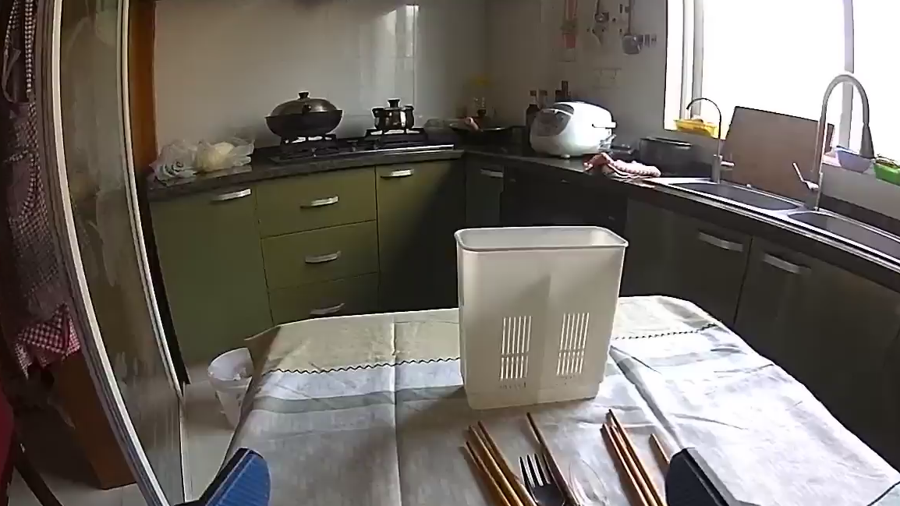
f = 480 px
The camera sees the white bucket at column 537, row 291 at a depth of 39.5 centimetres.
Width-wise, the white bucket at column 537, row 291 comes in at 13.9 centimetres.
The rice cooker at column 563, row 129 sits 161.2 centimetres from the camera.
